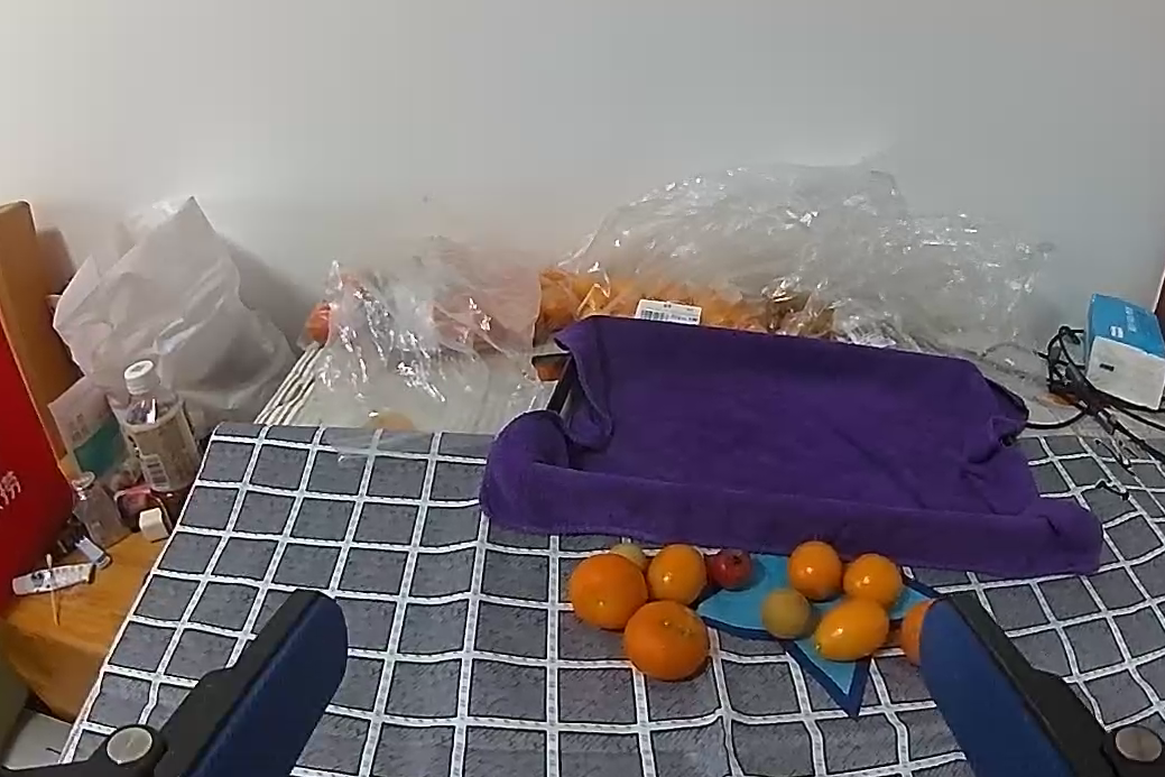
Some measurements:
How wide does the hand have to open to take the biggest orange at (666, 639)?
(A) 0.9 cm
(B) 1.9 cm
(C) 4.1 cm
C
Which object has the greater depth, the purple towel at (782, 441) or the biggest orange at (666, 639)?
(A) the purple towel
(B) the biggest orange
A
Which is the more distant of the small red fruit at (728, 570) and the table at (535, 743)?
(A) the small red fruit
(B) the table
A
